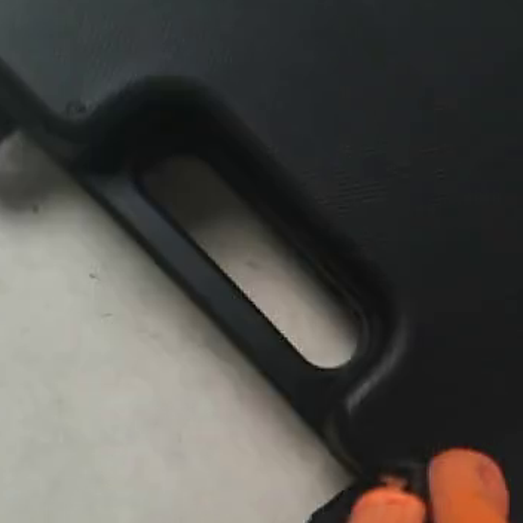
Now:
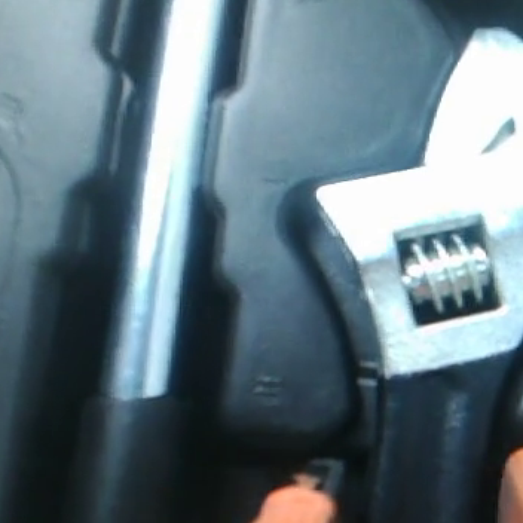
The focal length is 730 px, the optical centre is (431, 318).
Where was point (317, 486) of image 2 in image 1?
on the gripper
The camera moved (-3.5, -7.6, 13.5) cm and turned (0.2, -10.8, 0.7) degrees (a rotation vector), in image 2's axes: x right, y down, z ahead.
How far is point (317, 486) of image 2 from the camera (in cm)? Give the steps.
Same point in image 1: it moves with the camera, so can't triangulate
Depth by eye ≈ 10.5 cm
